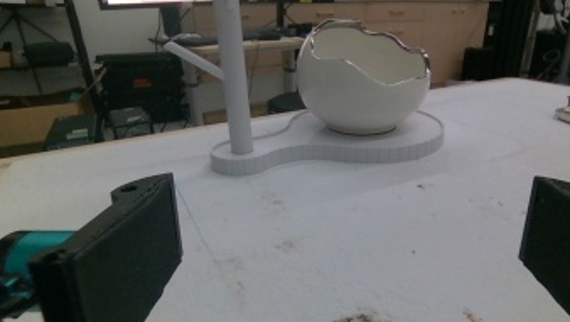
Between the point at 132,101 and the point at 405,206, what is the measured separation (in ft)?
8.889

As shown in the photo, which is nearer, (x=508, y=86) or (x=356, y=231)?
(x=356, y=231)

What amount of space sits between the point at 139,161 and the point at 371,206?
0.761 feet

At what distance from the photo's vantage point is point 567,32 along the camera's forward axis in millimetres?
3209

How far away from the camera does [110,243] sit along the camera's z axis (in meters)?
0.070

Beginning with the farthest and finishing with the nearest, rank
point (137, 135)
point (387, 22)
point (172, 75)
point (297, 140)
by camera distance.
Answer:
1. point (387, 22)
2. point (172, 75)
3. point (137, 135)
4. point (297, 140)

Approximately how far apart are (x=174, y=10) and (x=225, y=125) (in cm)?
146.3

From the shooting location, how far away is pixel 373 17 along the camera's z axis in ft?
9.556

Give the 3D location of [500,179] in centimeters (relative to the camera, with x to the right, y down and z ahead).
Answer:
(17.9, 1.5, 28.9)

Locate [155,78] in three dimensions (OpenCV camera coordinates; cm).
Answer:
(-89.7, -57.9, 265.8)

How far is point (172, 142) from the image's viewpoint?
411 millimetres

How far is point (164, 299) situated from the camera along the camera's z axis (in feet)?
0.623

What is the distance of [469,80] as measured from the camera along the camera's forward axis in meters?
3.326

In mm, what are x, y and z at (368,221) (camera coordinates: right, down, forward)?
(57, 41, 245)

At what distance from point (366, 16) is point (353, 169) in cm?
287.7

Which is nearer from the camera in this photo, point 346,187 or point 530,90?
point 346,187

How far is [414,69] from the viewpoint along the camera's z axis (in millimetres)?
381

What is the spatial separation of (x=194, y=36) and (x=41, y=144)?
3.910 feet

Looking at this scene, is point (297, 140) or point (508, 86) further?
point (508, 86)

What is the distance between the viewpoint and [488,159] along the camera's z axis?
329mm

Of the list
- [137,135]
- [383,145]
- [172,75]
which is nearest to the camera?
[383,145]

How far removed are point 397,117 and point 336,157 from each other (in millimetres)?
72

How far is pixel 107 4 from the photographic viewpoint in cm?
150.1
